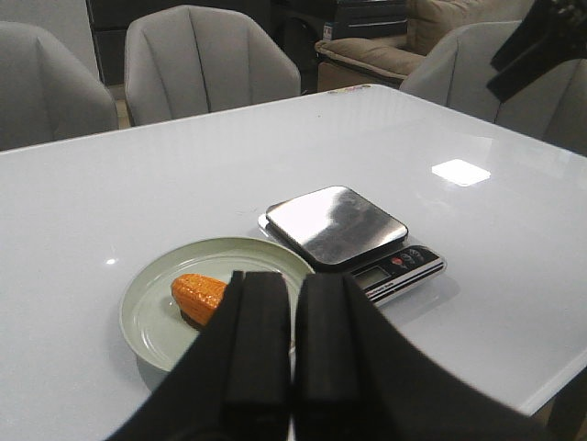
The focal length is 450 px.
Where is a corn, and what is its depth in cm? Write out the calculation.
Position in the image: (197, 292)
Edges: (187, 321), (202, 275)
Apparent size = √((202 - 187)² + (321 - 275)²) = 48 px
Actual size ≈ 4.8 cm
Distance from the camera = focal length · actual size / apparent size = 450 · 4.8 / 48 = 45.0 cm
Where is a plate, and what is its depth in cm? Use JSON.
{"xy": [151, 318], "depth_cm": 44.2}
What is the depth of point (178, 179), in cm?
71.5
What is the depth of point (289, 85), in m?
1.25
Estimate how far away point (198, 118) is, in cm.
94.9
